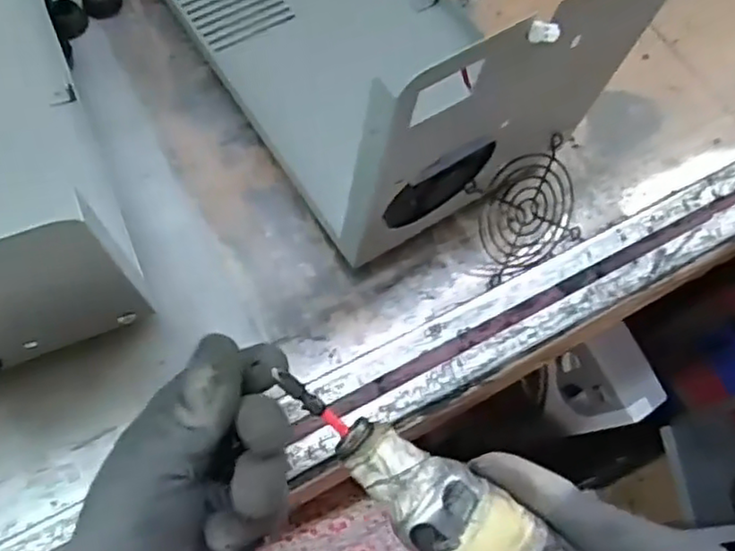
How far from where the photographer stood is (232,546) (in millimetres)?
259

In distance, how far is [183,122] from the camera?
0.40m

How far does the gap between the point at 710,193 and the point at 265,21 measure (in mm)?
295

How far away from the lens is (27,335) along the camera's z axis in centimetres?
31.0

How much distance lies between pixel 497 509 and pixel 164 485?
126 mm

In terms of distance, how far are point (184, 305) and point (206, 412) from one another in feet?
0.36

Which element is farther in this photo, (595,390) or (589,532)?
(595,390)

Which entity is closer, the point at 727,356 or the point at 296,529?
the point at 296,529

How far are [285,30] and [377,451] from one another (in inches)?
11.30

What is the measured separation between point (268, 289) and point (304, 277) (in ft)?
0.07

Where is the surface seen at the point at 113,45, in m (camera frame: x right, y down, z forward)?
(-0.163, -0.147, 0.421)

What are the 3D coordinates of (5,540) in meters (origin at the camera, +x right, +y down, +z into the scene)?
(-0.174, 0.128, 0.314)

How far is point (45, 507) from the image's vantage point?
0.32 metres

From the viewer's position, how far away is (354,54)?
0.42 meters

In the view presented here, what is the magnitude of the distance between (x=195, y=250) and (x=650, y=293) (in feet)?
0.87

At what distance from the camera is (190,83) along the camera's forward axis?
415 millimetres

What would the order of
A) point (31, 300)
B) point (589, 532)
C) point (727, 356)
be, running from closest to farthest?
point (589, 532)
point (31, 300)
point (727, 356)

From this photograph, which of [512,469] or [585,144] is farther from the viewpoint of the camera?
[585,144]

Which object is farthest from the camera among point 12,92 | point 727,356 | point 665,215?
point 727,356

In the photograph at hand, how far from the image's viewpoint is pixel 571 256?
39.9 cm

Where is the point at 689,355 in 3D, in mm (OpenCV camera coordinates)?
(374, 94, 802)

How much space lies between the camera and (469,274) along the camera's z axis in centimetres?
39.0

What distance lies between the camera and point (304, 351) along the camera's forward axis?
0.36 metres
